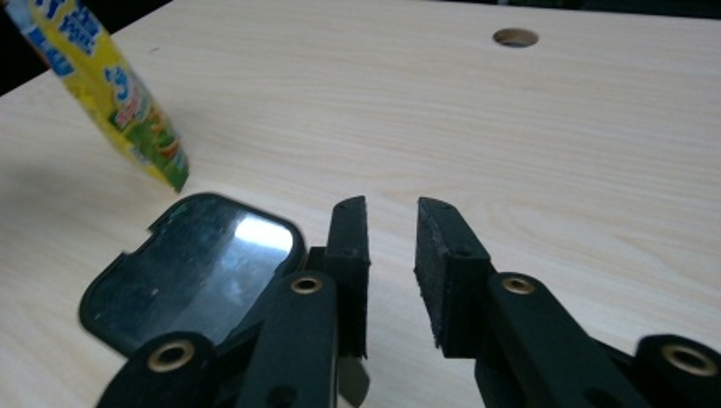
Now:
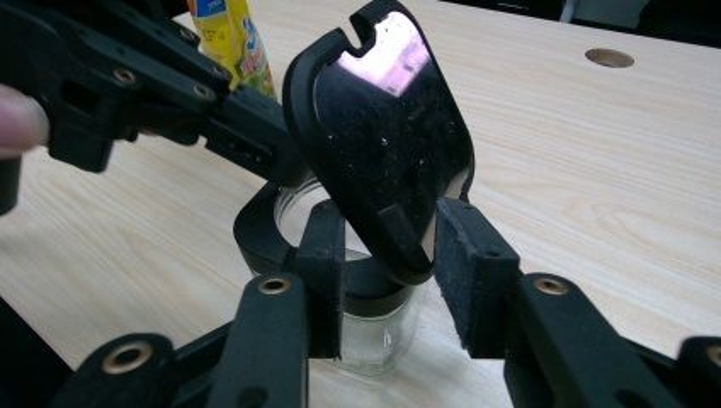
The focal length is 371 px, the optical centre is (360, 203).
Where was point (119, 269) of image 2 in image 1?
[17, 344]
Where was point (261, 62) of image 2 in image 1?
[141, 107]
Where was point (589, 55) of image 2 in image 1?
[496, 37]
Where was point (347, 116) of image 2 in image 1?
moved
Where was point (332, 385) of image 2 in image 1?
out of view
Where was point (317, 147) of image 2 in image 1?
moved
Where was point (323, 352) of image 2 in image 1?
on the gripper
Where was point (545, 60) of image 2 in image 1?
[453, 49]
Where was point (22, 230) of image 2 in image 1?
out of view
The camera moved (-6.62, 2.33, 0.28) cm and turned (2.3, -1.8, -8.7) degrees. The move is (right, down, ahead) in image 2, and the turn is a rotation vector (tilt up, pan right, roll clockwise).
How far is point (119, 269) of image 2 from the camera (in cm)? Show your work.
Same point in image 1: (17, 344)
Lens distortion: small
Without the rotation = (17, 344) rotated by (-2.3, 1.8, 8.7) degrees = (16, 305)
Shift in x = 16 - 119 = -103 px
Pixels from centre = 16 - 360 = -344 px
Depth = (focal length * move right - pixels from centre * move ahead) / shift = (371 * (-6.62) - (-344) * 0.28) / (-103) = (-2456.02 - (-96.32)) / (-103) = -2359.7 / (-103) = 22.9 cm
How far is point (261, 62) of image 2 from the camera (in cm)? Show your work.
Same point in image 1: (141, 107)
Lens distortion: small
Without the rotation = (141, 107) rotated by (-2.3, 1.8, 8.7) degrees = (174, 94)
Shift in x = 174 - 261 = -87 px
Pixels from centre = 174 - 360 = -186 px
Depth = (focal length * move right - pixels from centre * move ahead) / shift = (371 * (-6.62) - (-186) * 0.28) / (-87) = (-2456.02 - (-52.08)) / (-87) = -2403.94 / (-87) = 27.6 cm
